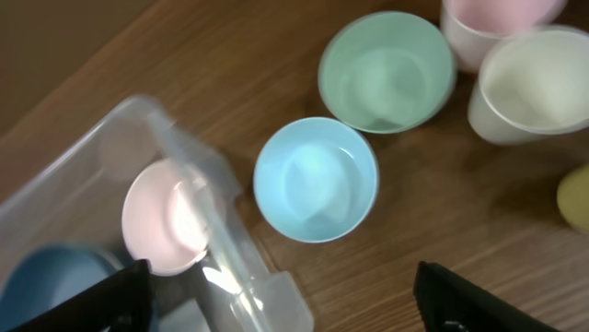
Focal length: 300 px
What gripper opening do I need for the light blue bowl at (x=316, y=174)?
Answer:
approximately 118 mm
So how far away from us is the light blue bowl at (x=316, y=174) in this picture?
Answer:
approximately 329 mm
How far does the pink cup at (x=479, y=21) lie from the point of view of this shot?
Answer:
approximately 299 mm
